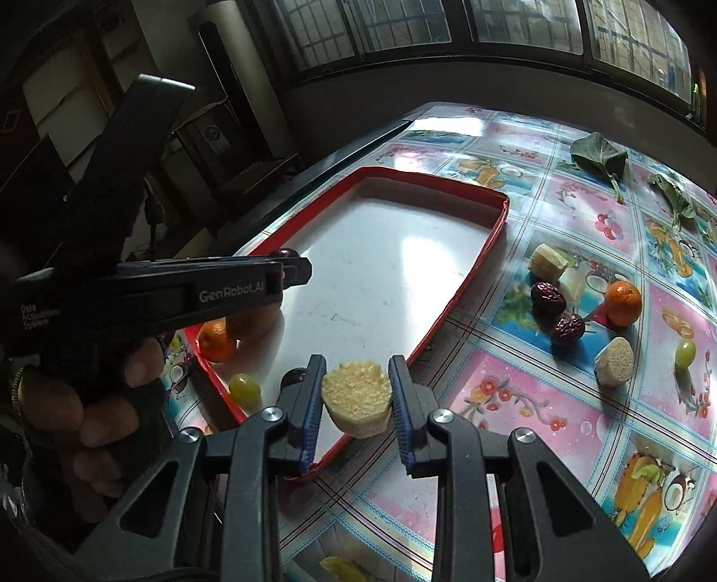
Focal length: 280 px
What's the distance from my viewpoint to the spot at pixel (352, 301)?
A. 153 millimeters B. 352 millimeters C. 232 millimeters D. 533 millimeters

C

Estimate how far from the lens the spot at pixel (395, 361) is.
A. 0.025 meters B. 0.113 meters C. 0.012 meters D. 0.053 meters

B

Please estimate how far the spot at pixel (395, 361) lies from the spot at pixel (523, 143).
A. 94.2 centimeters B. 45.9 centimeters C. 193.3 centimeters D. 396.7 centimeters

B

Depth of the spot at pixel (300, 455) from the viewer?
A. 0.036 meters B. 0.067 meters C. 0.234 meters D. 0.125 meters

B

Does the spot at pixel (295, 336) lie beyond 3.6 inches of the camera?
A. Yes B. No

A

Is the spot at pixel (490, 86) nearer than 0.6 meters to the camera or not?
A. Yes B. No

B

